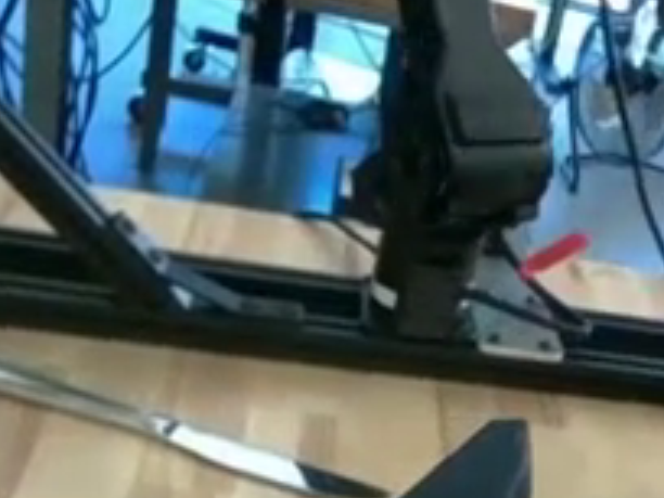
Q1. I'm wondering how far the surface at column 37, row 96 is from the surface at column 258, row 190. Tell me briefly.
A1. Approximately 107.1 cm.

Q2. I'm wondering how far the surface at column 164, row 112 is from the surface at column 174, row 493. Tell me briefly.
A2. Approximately 264.3 cm.

Q3. I'm wondering how far the surface at column 141, row 473 is from the surface at column 450, row 138. Tell me briefly.
A3. Approximately 21.5 cm.

Q4. Give me the range from the camera to the surface at column 174, row 493. Tell me briefly.
A4. About 48.9 cm.

Q5. How far is the surface at column 258, row 190 beyond the surface at column 14, row 327 as seen from the camera? Tell me briefly.
A5. 213.3 cm behind.

